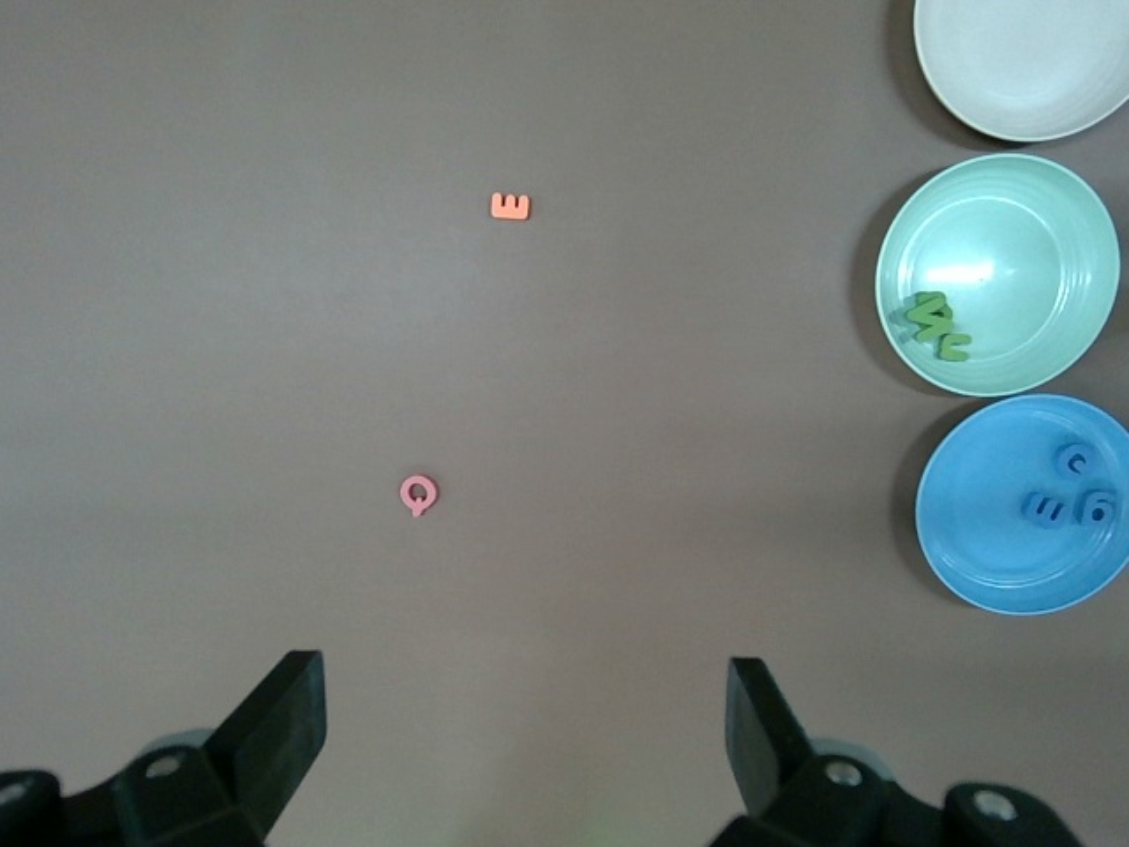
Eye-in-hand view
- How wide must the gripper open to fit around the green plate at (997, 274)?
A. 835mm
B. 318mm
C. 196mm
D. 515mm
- C
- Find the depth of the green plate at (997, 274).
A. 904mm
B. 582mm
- B
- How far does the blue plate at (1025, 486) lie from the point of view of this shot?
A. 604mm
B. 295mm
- A
